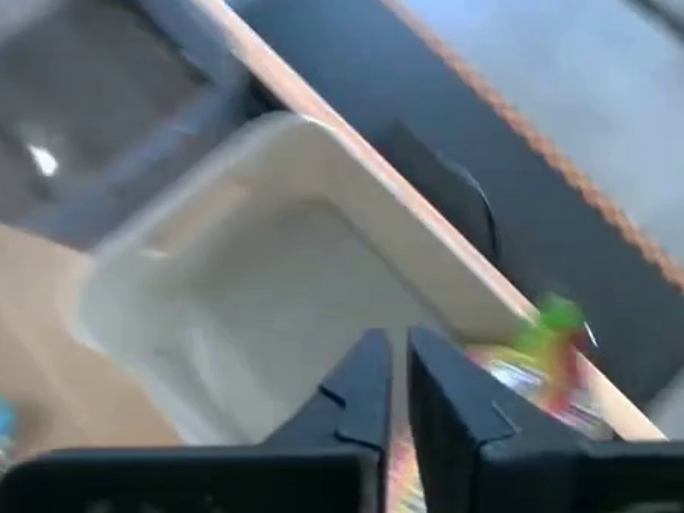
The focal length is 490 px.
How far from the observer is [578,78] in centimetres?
108.4

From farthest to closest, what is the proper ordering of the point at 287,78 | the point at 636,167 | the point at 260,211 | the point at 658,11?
the point at 658,11
the point at 636,167
the point at 287,78
the point at 260,211

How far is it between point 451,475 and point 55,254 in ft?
0.956

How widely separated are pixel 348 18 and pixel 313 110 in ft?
0.305

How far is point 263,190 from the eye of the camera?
257 millimetres

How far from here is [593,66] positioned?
109.4 centimetres

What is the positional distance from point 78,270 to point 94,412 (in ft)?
0.267

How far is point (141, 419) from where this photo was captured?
265 millimetres

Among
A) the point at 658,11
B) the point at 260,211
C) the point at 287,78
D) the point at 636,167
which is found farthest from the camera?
the point at 658,11

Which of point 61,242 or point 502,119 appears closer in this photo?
point 61,242

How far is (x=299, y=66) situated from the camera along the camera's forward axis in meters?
0.331

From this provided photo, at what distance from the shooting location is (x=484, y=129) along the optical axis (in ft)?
1.043

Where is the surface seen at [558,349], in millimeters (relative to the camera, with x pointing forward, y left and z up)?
(186, -83, -36)

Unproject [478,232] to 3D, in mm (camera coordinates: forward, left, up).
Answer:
(297, -83, 14)

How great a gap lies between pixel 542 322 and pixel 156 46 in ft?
0.978

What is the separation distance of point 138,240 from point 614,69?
1.201 m

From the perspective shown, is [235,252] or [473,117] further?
[473,117]

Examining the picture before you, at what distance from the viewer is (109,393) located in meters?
0.269

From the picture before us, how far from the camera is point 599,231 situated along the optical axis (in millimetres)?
296

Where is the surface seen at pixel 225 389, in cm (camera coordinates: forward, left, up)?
(26.7, 6.3, -7.2)

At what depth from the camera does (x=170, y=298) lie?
273mm

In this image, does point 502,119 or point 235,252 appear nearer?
point 235,252

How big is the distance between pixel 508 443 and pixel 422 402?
28mm
